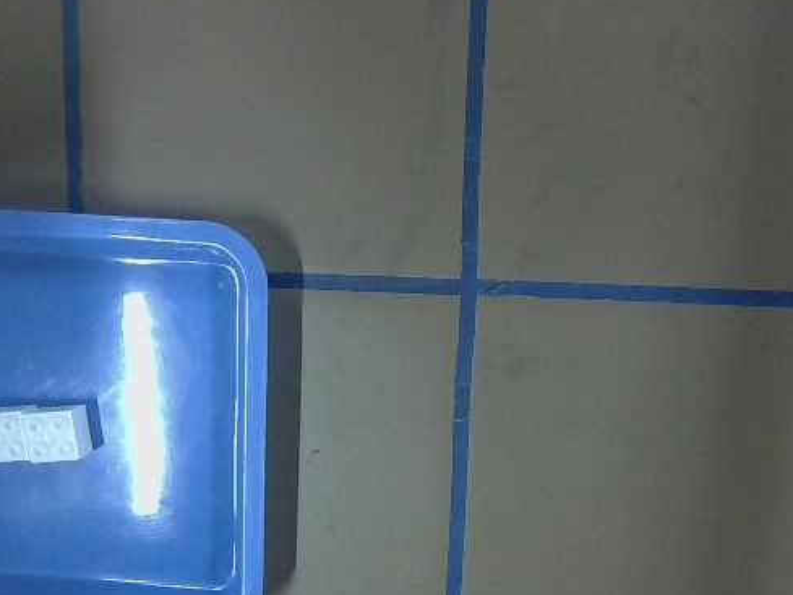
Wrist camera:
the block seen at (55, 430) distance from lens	47.2 cm.
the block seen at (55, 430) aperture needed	3.7 cm.
